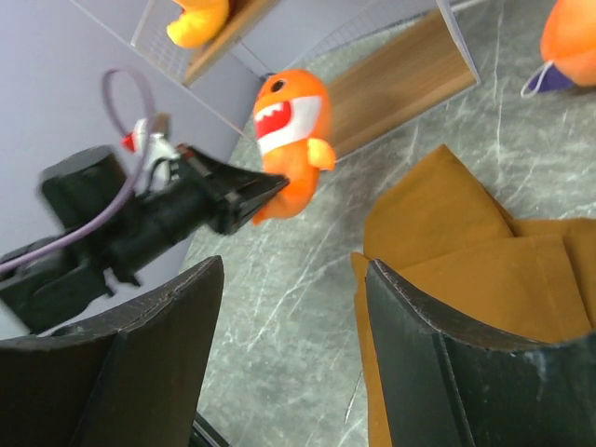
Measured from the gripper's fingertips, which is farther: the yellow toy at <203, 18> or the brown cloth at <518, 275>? yellow toy
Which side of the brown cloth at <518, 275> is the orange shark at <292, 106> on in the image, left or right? left
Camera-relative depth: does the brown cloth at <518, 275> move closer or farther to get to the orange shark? farther
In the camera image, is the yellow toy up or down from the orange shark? up
